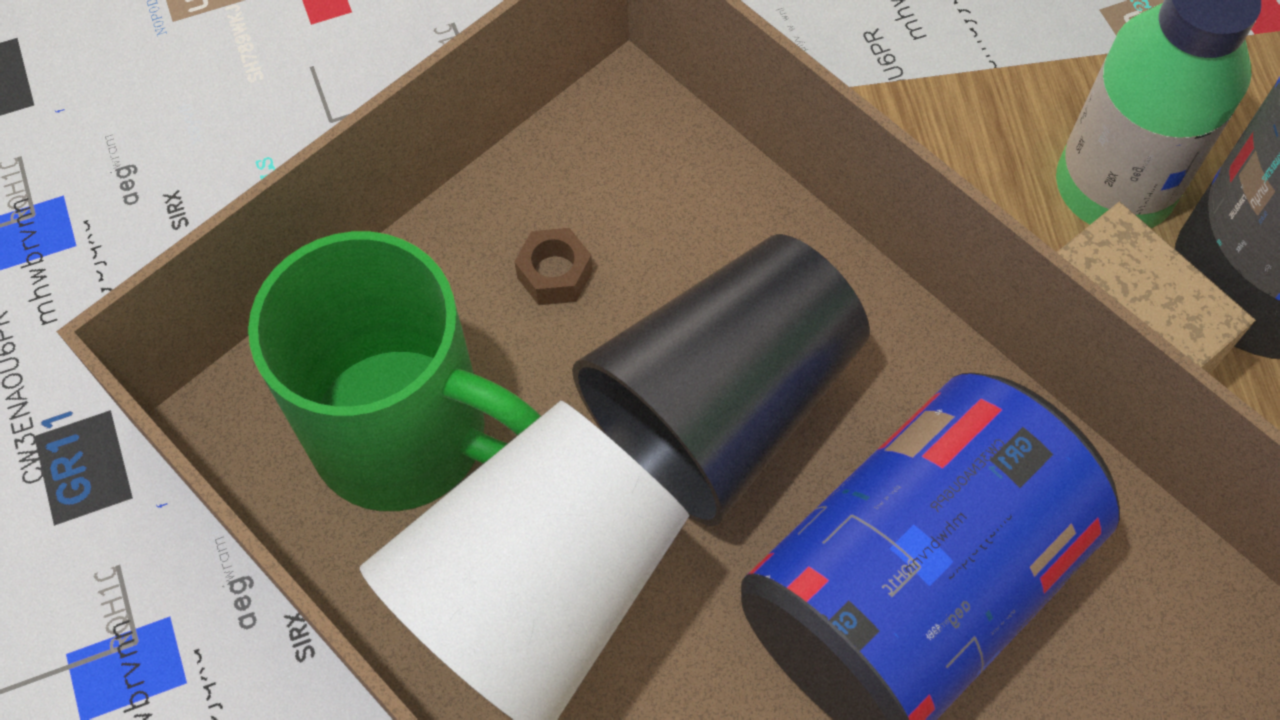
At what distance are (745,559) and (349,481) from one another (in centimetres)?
14.2

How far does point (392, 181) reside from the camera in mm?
555

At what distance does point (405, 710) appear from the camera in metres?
0.42

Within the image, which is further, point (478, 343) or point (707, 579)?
point (478, 343)

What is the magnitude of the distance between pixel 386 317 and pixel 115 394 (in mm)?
99

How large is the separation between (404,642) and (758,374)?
156mm

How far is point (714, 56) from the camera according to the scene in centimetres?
56.8

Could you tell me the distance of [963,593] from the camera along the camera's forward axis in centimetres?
43.9

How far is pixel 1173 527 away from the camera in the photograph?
0.52m

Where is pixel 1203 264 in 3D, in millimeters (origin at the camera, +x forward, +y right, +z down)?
(542, 211, -36)

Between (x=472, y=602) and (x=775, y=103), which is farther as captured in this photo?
(x=775, y=103)

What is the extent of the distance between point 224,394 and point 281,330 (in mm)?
75

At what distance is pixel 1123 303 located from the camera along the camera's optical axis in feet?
1.67

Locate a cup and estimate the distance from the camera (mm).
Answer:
[530, 563], 416 mm

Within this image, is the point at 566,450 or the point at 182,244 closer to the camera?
the point at 566,450

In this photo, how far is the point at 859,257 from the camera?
1.866 ft

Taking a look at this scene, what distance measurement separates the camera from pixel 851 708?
45.8 centimetres

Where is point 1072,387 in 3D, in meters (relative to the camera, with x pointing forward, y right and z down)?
(0.528, 0.158, 0.010)
